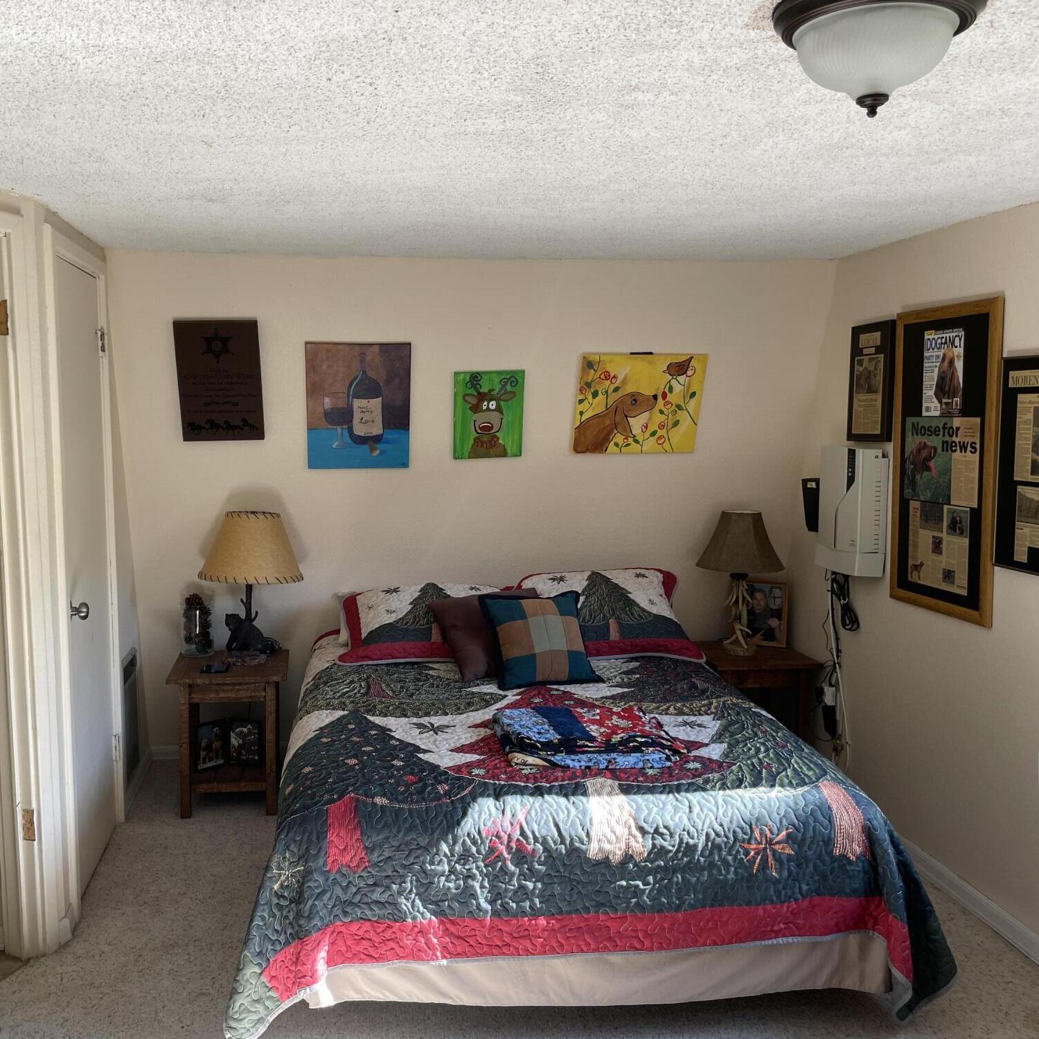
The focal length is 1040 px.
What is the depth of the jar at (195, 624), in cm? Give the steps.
Endpoints: (194, 592), (198, 655)
Physical size ≈ 25.6 cm
Size in pixels = √((198 - 194)² + (655 - 592)²) = 63 px
Distance = focal length × physical size / size in pixels = 1040 × 25.6 / 63 = 422.6 cm
